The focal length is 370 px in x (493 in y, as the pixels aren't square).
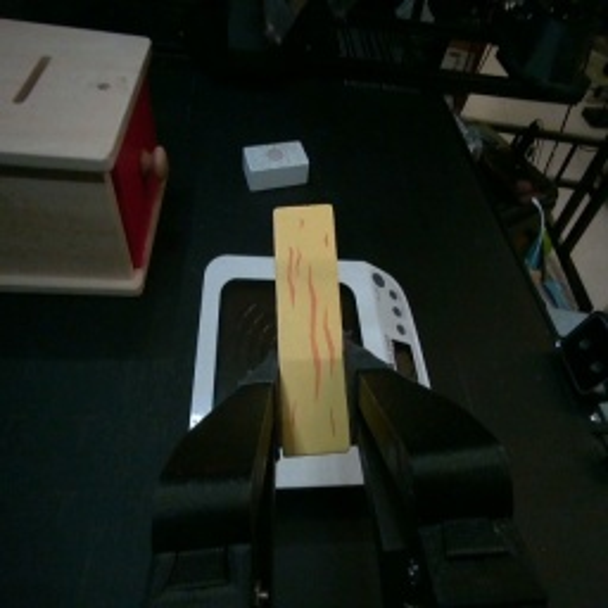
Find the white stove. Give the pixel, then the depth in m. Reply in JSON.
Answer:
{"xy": [376, 328], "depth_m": 0.295}

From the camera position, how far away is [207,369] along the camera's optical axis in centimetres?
26.4

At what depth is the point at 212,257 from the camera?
14.14 inches

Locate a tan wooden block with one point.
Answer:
[309, 321]

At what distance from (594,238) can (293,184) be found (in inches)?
73.70

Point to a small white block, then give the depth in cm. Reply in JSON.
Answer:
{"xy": [276, 162], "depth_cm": 41.3}

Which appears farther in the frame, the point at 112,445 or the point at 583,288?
the point at 583,288

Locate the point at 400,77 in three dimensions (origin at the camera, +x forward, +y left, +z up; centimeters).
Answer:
(56.6, -14.5, 26.4)

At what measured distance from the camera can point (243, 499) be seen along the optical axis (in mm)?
70

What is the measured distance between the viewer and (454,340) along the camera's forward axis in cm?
34.2

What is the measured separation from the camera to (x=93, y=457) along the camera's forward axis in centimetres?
25.6

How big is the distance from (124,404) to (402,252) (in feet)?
0.924

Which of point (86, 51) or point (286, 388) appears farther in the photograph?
point (86, 51)

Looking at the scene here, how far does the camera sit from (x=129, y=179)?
299mm

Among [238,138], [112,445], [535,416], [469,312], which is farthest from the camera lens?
[238,138]

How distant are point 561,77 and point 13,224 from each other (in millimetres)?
697

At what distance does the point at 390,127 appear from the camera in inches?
20.31

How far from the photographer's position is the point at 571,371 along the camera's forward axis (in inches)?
13.08

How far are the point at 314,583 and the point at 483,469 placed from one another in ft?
0.643

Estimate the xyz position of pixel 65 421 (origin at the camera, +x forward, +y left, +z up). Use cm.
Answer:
(26.6, 17.3, -6.2)
